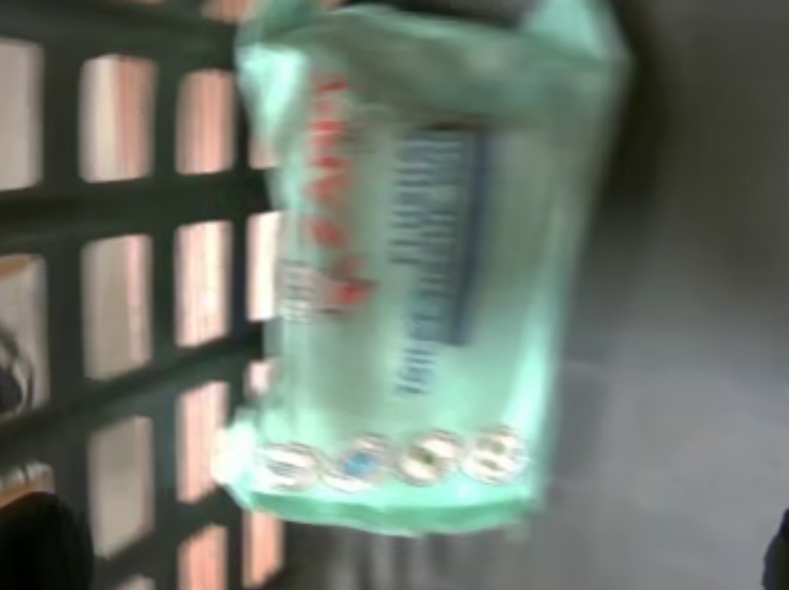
How far ahead, along the approach direction, is the teal packet at (433, 120) from the gripper fingers? Use a full sentence. Along the gripper's pointing direction, the teal packet at (433, 120) lies ahead of the fingertips by 61 mm.
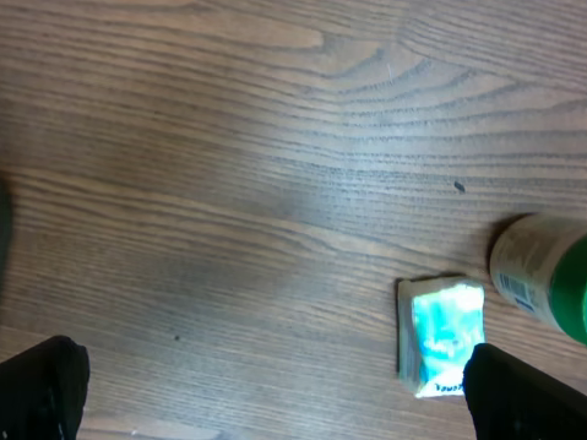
How far ahead, along the approach direction, is the jar at (575, 269) from the gripper fingers? Use a full sentence. Along the gripper's pointing direction, the jar at (575, 269) lies ahead of the fingertips by 99 mm.
